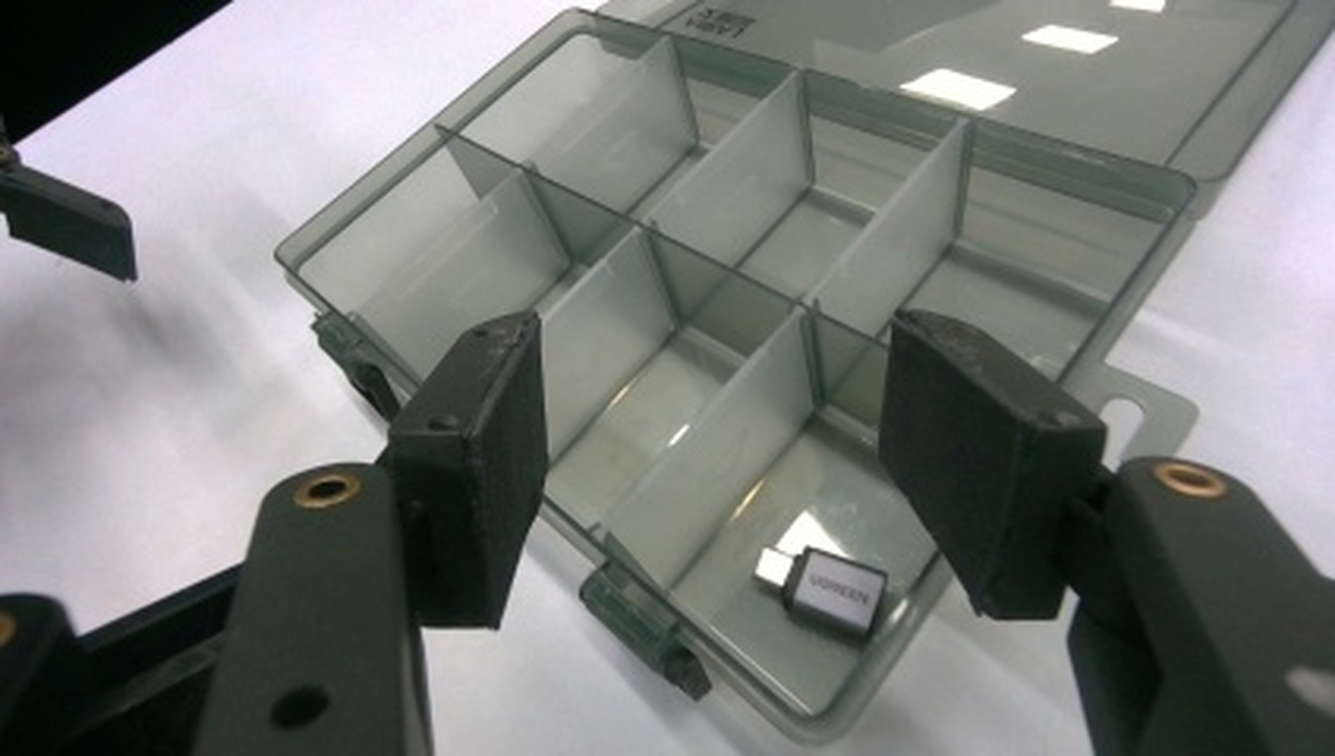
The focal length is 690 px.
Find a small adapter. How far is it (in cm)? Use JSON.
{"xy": [823, 587], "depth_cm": 14.3}
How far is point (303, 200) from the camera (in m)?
0.290
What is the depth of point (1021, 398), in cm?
7.7
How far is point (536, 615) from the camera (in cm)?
16.4
